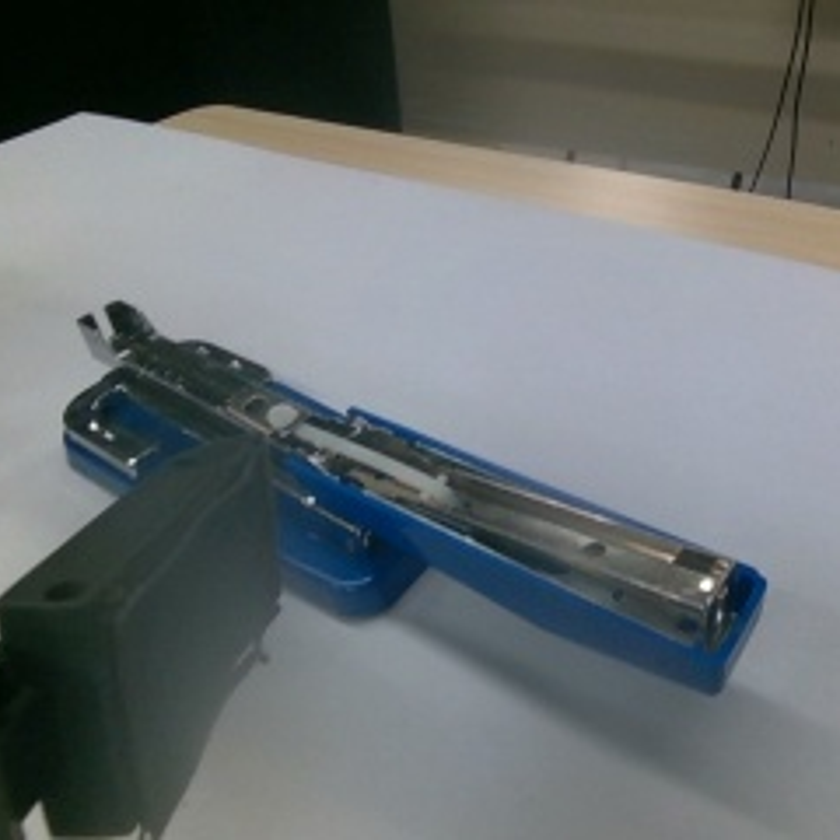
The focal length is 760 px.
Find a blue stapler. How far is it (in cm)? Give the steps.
Location: (397, 505)
Endpoints: (358, 614), (432, 440)
Apparent size = √((432 − 358)² + (614 − 440)²) = 189 px
True size ≈ 4.6 cm
Depth = focal length × true size / apparent size = 760 × 4.6 / 189 = 18.5 cm
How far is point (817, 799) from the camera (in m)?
0.15
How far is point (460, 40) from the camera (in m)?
1.47
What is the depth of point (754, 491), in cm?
21.0
